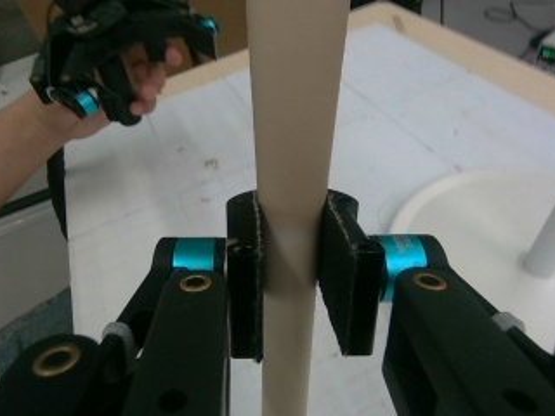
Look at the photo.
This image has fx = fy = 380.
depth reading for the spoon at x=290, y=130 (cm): 7.5
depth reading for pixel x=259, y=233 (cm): 8.3
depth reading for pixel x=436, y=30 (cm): 61.3
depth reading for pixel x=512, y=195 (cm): 33.2
